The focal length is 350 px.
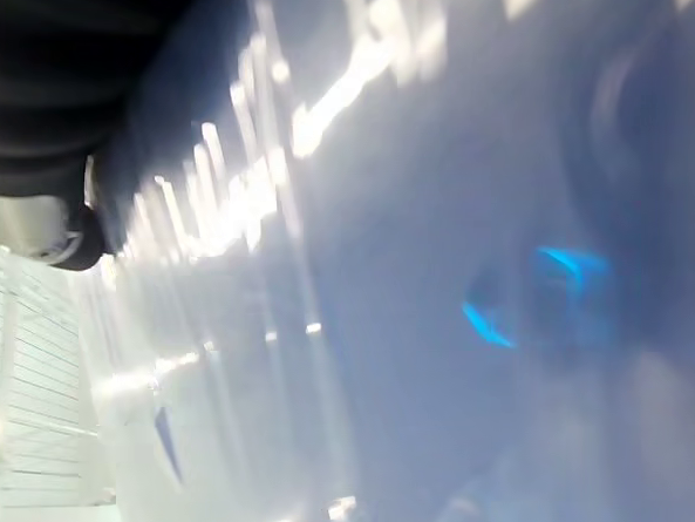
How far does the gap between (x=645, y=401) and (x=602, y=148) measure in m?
0.07

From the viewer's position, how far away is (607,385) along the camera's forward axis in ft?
0.32

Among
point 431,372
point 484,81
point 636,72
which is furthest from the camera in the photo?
point 431,372

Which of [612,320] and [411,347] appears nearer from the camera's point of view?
[612,320]

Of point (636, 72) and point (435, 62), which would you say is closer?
point (636, 72)

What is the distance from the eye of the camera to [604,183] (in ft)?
0.30

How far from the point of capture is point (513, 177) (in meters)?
0.10

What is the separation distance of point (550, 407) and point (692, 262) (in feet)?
0.17

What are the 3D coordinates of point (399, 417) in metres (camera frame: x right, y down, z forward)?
(0.020, 0.062, 0.140)

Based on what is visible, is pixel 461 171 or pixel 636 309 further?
pixel 461 171

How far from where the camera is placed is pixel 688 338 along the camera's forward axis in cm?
8.5

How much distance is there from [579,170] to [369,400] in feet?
0.36

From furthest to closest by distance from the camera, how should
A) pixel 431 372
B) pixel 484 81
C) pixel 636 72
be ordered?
pixel 431 372
pixel 484 81
pixel 636 72

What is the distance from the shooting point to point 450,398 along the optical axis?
0.12 meters

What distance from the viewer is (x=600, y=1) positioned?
0.09 metres

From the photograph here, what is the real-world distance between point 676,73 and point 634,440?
90mm

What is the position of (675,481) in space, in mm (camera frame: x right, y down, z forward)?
(83, 56, 90)

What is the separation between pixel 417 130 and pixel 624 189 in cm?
5.8

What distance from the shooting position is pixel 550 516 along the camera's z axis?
0.11m

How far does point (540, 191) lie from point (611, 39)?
3.7 centimetres

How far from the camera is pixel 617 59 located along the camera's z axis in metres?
0.09

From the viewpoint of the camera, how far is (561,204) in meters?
0.10

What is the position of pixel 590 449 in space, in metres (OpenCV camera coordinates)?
(0.069, 0.054, 0.102)
